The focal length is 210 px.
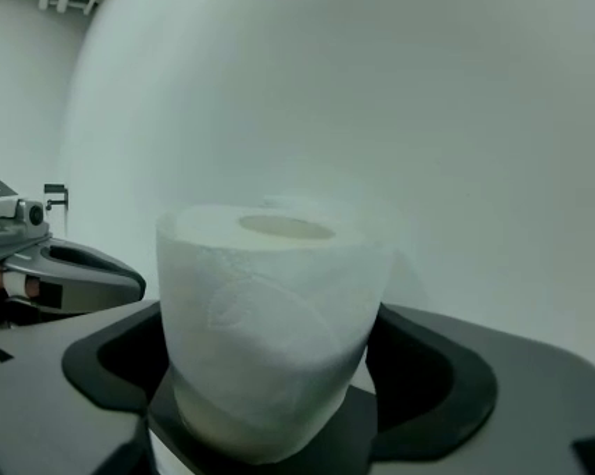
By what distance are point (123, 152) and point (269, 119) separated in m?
0.29

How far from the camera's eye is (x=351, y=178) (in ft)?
0.41

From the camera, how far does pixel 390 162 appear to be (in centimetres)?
11.3

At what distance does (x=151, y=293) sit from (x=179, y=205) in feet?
0.47

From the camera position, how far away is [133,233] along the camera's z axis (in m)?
0.25

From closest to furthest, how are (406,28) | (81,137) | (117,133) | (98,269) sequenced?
(406,28) < (98,269) < (117,133) < (81,137)

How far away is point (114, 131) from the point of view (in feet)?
0.88

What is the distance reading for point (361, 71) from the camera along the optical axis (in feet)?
0.35

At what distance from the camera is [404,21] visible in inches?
3.44

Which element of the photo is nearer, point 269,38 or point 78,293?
point 78,293

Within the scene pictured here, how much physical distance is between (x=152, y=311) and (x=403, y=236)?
4.98 inches

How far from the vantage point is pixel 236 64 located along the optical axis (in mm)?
142

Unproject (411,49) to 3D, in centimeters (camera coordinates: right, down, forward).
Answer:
(7.6, -10.9, 9.2)

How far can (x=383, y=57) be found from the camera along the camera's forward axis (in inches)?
3.93

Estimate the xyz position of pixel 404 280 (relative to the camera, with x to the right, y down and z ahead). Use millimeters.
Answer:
(62, 26, 121)

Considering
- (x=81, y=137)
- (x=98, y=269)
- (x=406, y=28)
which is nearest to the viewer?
(x=406, y=28)

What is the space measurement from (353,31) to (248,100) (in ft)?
0.31

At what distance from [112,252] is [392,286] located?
1.417ft

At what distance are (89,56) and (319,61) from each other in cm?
124.0

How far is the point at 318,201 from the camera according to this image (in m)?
0.13

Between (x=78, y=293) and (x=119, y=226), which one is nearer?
(x=78, y=293)

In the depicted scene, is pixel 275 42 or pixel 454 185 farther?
pixel 275 42

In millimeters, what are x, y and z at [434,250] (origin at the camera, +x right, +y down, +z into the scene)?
(76, 9, 112)
